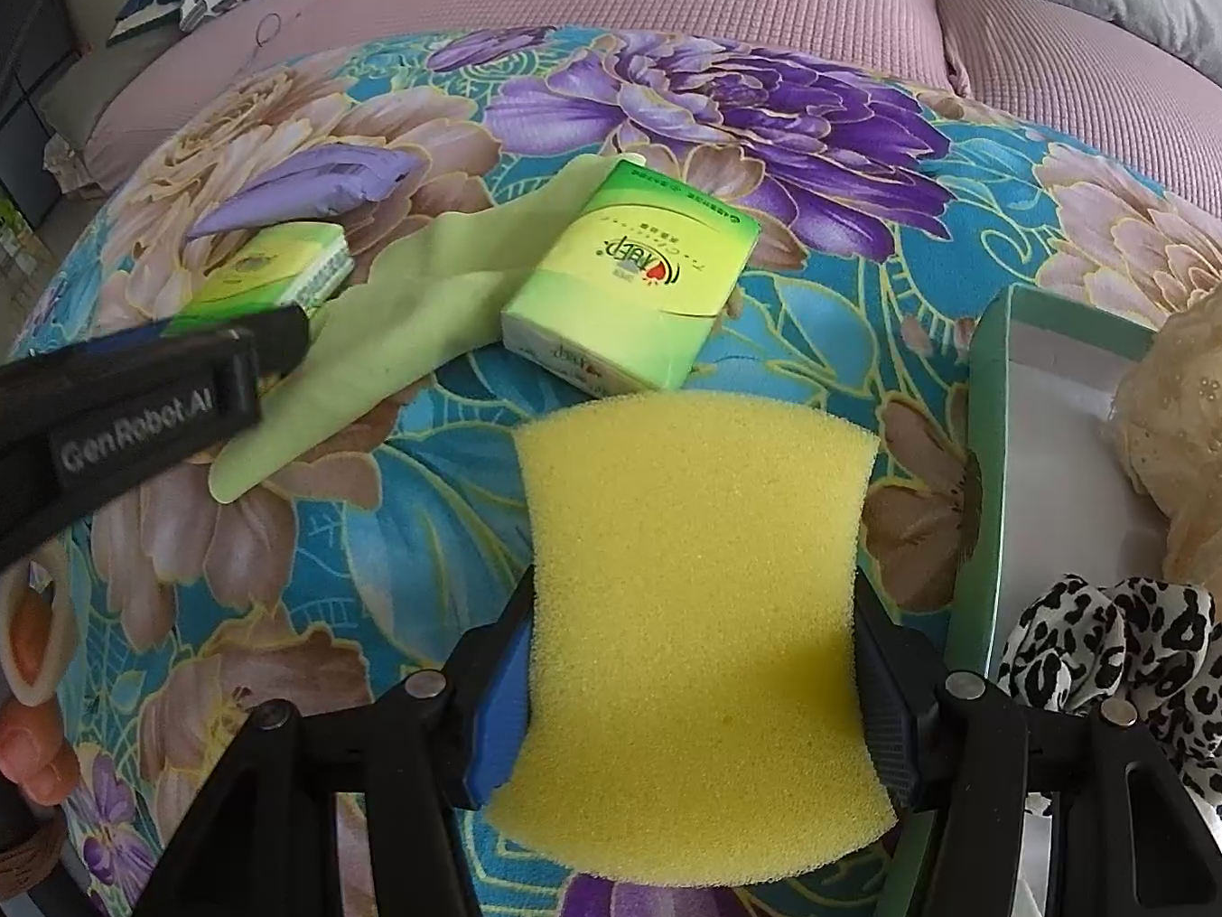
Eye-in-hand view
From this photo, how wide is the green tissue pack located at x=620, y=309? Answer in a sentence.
Width-wise, the green tissue pack located at x=620, y=309 comes in at 45 millimetres.

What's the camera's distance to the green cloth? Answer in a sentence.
The distance between the camera and the green cloth comes out to 137 millimetres.

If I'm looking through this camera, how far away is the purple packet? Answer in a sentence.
Seen from the camera, the purple packet lies at a depth of 150 millimetres.

